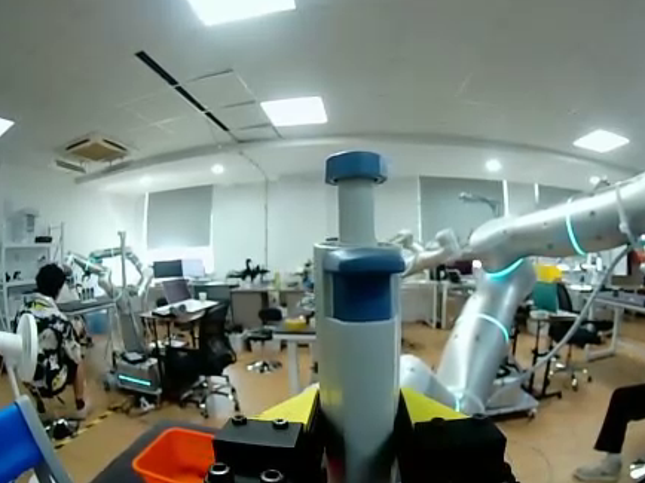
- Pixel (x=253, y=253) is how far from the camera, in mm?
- 5228 mm
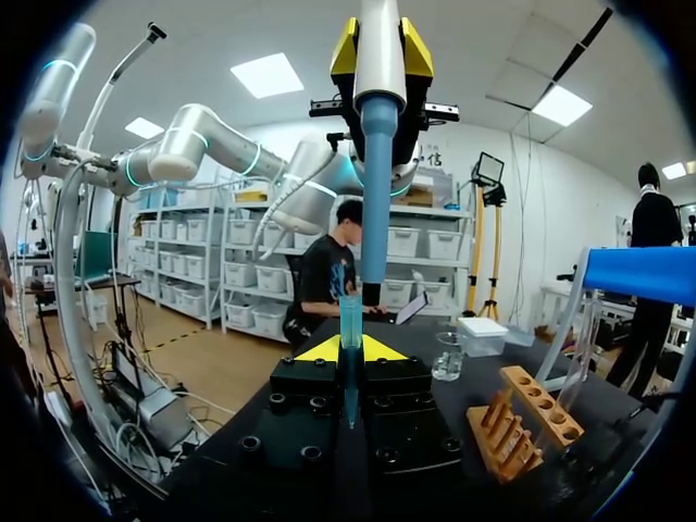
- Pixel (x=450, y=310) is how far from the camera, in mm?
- 1789 mm
